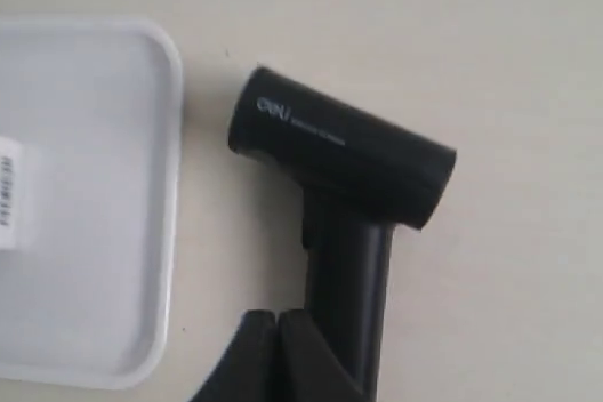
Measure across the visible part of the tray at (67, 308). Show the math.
Physical span ≈ 20.7 cm
Edges: (46, 19), (46, 382)
Span in the image = 382 − 19 = 363 px
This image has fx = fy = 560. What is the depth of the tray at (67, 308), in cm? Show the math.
Distance from the camera = focal length × physical span / span in the image = 560 × 20.7 / 363 = 31.9 cm
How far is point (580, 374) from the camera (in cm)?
27.2
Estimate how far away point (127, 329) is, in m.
0.314
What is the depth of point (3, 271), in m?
0.331
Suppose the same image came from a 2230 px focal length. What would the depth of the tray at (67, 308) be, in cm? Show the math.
Distance from the camera = focal length × physical span / span in the image = 2230 × 20.7 / 363 = 127.2 cm
